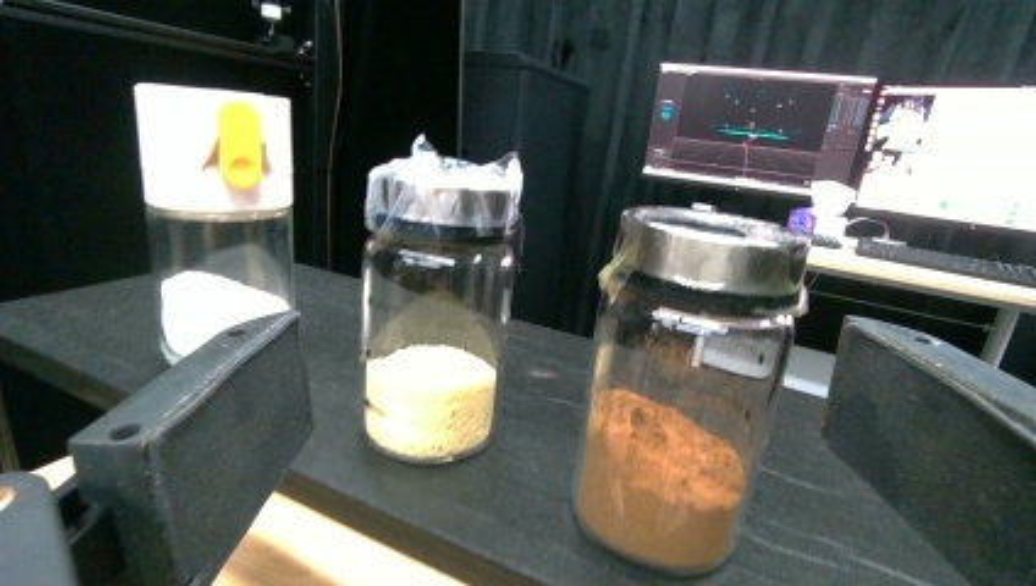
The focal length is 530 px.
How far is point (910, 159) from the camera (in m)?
1.433
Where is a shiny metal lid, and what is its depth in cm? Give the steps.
Position in the image: (707, 250)
Endpoints: (621, 227), (803, 276)
Apparent size = √((803 - 621)² + (276 - 227)²) = 188 px
Actual size ≈ 5.0 cm
Distance = focal length · actual size / apparent size = 530 · 5.0 / 188 = 14.1 cm
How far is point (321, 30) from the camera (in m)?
1.354
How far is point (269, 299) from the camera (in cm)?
24.7
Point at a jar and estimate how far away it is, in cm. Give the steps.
Position in the image: (702, 299)
Endpoints: (594, 364), (771, 413)
Apparent size = √((771 - 594)² + (413 - 364)²) = 184 px
Actual size ≈ 5.2 cm
Distance = focal length · actual size / apparent size = 530 · 5.2 / 184 = 15.0 cm
